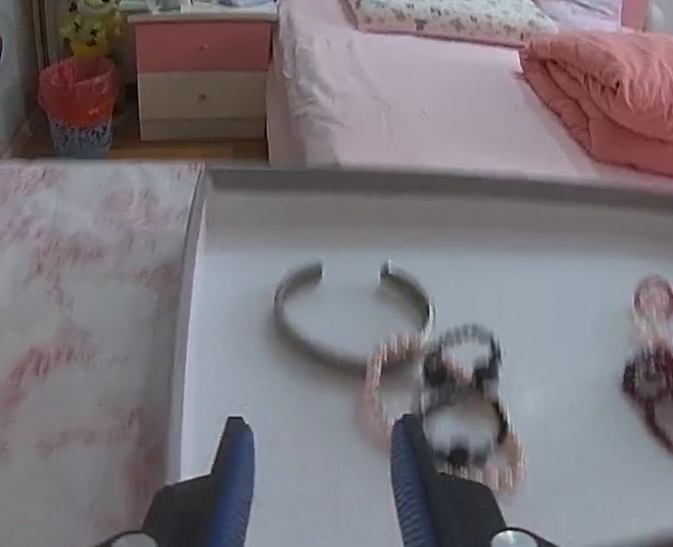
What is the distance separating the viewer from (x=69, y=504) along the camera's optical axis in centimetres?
17.2

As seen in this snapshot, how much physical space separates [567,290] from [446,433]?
0.388 feet

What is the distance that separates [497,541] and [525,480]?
5.34 inches

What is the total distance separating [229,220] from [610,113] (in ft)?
3.523

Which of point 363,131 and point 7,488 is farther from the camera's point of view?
point 363,131

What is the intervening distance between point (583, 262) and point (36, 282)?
28.0 cm

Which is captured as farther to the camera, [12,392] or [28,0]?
[28,0]

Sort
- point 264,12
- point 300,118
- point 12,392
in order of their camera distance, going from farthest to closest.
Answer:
point 264,12 > point 300,118 > point 12,392

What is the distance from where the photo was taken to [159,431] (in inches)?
7.92

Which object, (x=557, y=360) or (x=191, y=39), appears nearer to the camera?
(x=557, y=360)

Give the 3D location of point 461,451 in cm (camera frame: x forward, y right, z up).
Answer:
(19.9, 4.4, -6.1)

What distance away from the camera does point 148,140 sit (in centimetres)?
193.2

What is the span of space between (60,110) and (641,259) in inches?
71.07

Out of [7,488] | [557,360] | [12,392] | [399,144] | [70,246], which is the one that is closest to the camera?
[7,488]

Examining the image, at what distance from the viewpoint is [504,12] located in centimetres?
171.3

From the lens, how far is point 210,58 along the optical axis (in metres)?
1.794

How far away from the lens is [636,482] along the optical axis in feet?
0.655

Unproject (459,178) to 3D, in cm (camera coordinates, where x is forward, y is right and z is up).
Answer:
(30.8, 6.5, 5.0)

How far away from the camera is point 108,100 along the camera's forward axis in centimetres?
176.3

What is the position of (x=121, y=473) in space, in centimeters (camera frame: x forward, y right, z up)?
(18.5, -7.2, -6.7)

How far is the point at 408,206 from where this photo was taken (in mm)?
308

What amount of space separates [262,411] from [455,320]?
9.8 cm

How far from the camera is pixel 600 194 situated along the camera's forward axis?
324 millimetres
